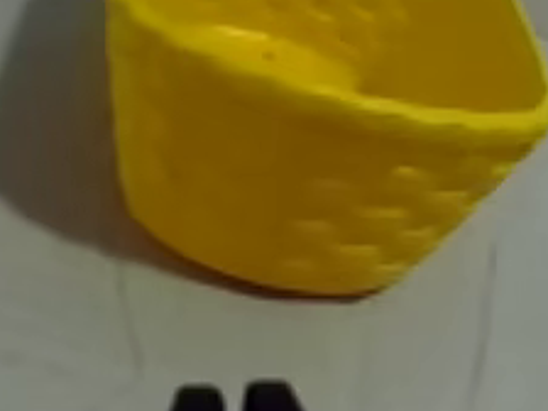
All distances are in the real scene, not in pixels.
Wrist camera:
how far the spot at pixel (x=424, y=221) from the spot at pixel (x=116, y=255)
The distance from the spot at pixel (x=424, y=221) to the spot at pixel (x=116, y=255) is 13.2 centimetres.
Estimate the camera's range to the spot at pixel (x=424, y=221).
The camera sees the spot at pixel (x=424, y=221) at a depth of 38.0 centimetres.
How far from the camera would you say the spot at pixel (x=23, y=351) is?
Measured from the camera, the spot at pixel (x=23, y=351) is 34.9 centimetres away.
What's the depth to the spot at pixel (x=500, y=392)?
From the lens, the spot at pixel (x=500, y=392) is about 41.3 centimetres away.
Along the viewing direction, how far away is the spot at pixel (x=47, y=40)?
Relative to the camera, the spot at pixel (x=47, y=40) sits at a depth of 51.2 centimetres.
Give me the depth of the spot at pixel (x=404, y=199).
The spot at pixel (x=404, y=199) sits 36.3 centimetres from the camera.
Which is the closer of the two, the spot at pixel (x=116, y=255) or the spot at pixel (x=172, y=91)?
When the spot at pixel (x=116, y=255) and the spot at pixel (x=172, y=91) are compared by distance to the camera, the closer is the spot at pixel (x=172, y=91).
Please estimate how far the spot at pixel (x=172, y=91) lies from the spot at pixel (x=500, y=392).
The spot at pixel (x=172, y=91) and the spot at pixel (x=500, y=392) are 20.0 centimetres apart.
